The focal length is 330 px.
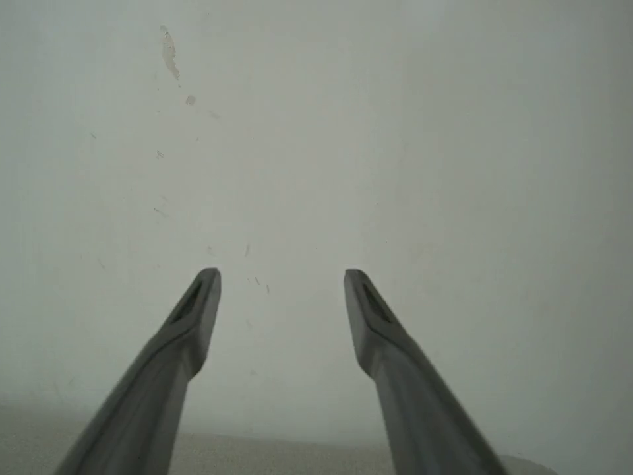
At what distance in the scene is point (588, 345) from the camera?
0.521 m

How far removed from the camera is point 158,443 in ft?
0.195

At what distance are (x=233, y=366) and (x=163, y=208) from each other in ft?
0.960

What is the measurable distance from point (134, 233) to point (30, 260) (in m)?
0.218

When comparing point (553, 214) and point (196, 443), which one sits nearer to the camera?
point (196, 443)

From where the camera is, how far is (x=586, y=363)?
0.525 m

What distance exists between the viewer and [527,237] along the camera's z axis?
501mm

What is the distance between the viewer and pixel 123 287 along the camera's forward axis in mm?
534

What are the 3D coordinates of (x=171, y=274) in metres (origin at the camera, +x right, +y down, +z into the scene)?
(-0.245, 0.063, 0.527)

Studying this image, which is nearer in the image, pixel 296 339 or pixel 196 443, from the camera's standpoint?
pixel 196 443

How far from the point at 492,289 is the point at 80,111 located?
2.351 ft

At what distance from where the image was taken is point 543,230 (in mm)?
499

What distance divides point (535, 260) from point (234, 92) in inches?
20.23

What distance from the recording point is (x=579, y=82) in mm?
471

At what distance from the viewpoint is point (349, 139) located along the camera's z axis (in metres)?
0.490

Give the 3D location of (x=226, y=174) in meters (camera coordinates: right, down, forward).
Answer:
(-0.143, -0.099, 0.503)

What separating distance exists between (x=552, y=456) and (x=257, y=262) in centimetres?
57.4

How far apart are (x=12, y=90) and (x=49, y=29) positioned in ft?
0.408

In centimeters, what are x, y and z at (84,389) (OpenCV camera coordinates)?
(-43.7, 28.8, 56.7)

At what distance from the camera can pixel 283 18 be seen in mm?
477
